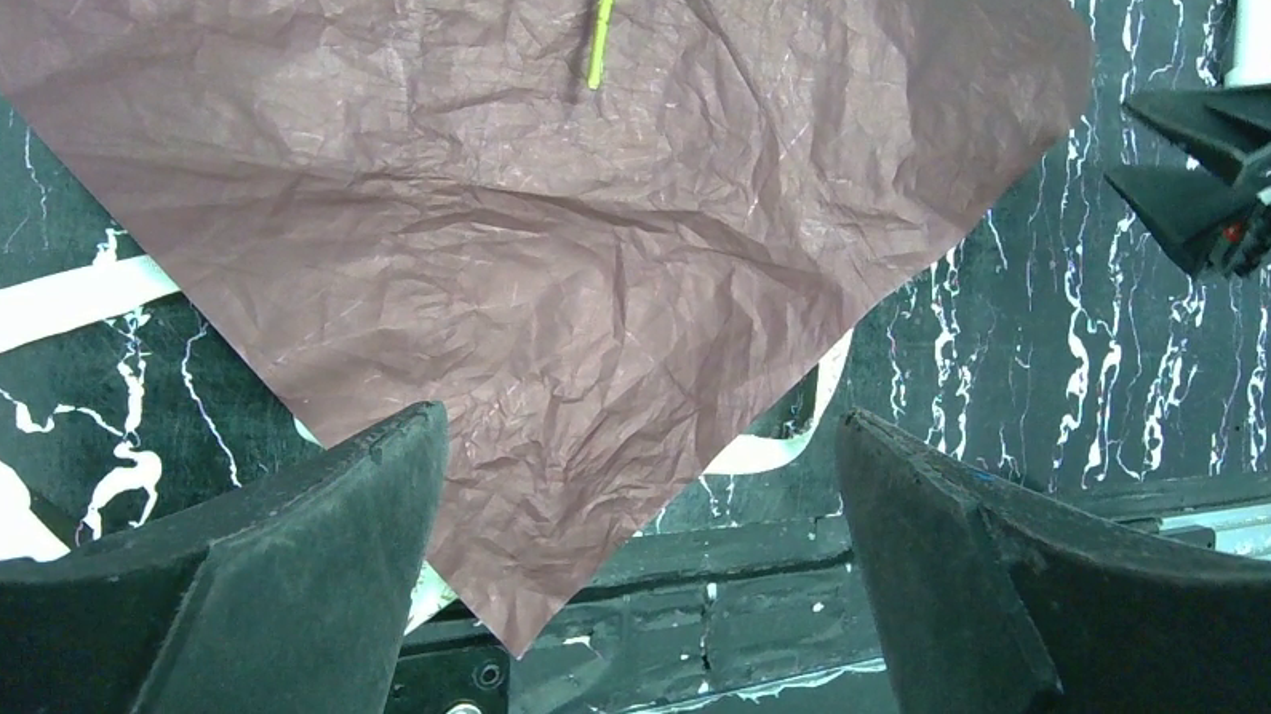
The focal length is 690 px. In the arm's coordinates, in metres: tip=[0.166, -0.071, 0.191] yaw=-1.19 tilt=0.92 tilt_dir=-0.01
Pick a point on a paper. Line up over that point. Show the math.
Paper: at (478, 235)
Spot straight below the gripper: (463, 360)
Gap right in the picture ≈ 0.007 m
Gap up in the picture ≈ 0.055 m
Picture right, in the arm's axes = (cos(yaw), sin(yaw)) = (cos(-1.19), sin(-1.19)) = (0.372, -0.928)
Picture up, in the arm's axes = (-sin(yaw), cos(yaw)) = (0.928, 0.372)
Move = gap right * picture right + gap up * picture up = 0.007 * (0.372, -0.928) + 0.055 * (0.928, 0.372) = (0.054, 0.014) m
New position = tip + move = (0.166, -0.071) + (0.054, 0.014) = (0.220, -0.057) m
Length of the move = sqrt(0.054^2 + 0.014^2) = 0.056 m
Already lined up (within 0.02 m)? 0.056 >= 0.02, so no
